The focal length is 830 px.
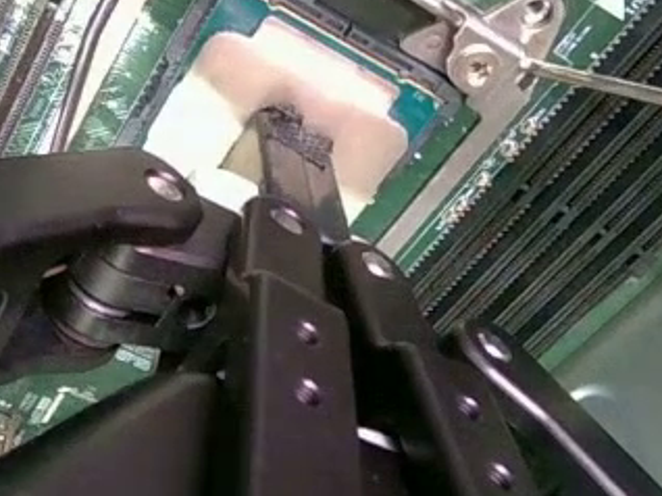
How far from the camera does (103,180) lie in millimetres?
107

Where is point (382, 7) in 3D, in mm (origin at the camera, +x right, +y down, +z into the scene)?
(9, -42, 145)

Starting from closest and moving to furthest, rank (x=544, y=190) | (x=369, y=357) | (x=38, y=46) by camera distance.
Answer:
1. (x=369, y=357)
2. (x=38, y=46)
3. (x=544, y=190)

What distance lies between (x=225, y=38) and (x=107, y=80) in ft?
0.08

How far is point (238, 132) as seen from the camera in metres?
0.15

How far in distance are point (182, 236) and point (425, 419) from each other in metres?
0.04

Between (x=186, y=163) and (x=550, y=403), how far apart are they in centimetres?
7.6

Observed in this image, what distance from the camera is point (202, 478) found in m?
0.08

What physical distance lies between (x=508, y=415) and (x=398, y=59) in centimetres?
6.5

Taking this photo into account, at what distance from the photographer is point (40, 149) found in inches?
6.11

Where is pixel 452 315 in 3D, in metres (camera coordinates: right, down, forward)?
(0.026, 0.015, 0.187)

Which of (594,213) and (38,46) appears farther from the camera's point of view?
(594,213)

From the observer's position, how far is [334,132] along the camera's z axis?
0.502 feet

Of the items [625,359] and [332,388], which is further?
[625,359]

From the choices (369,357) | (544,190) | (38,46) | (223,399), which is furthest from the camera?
(544,190)

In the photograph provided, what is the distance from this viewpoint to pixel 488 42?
0.478 ft

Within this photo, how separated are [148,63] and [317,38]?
0.03 meters

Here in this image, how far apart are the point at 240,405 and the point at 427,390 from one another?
1.14 inches

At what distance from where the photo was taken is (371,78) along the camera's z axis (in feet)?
0.48

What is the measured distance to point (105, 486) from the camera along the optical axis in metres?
0.07

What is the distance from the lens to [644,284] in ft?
0.62

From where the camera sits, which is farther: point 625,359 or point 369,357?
point 625,359

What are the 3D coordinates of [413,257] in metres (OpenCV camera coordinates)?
(0.017, 0.002, 0.179)
